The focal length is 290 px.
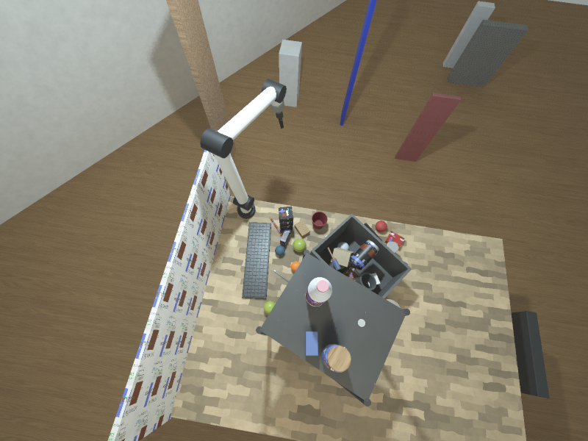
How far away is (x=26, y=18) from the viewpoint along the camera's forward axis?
1.846 meters

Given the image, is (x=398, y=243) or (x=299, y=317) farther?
(x=398, y=243)

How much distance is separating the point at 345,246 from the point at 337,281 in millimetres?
697

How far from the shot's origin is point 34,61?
202.3cm

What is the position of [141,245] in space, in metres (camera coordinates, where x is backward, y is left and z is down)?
(-2.606, 1.362, 0.220)

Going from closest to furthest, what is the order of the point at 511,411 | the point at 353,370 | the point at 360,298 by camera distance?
the point at 353,370 → the point at 360,298 → the point at 511,411

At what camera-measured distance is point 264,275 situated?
62.78 inches

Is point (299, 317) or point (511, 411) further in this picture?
point (511, 411)

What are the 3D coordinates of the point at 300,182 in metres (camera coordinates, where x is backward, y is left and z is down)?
(-2.893, -0.069, -0.375)

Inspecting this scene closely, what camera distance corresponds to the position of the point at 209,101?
2.099 meters

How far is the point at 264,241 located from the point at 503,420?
1.458 meters

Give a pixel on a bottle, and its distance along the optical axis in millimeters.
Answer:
[318,292], 766 millimeters

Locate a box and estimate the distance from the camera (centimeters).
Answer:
[286, 217], 153.8 centimeters

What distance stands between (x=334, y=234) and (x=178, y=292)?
78.6 cm

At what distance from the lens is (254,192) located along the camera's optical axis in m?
2.835

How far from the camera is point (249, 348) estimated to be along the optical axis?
146.9 centimetres

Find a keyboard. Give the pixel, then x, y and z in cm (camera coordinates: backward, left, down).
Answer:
[256, 261], at (-162.6, 20.7, 22.7)

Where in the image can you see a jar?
(364,255)

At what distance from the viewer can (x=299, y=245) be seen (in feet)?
5.281

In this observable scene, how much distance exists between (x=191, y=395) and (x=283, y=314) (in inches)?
33.89

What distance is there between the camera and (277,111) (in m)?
1.461
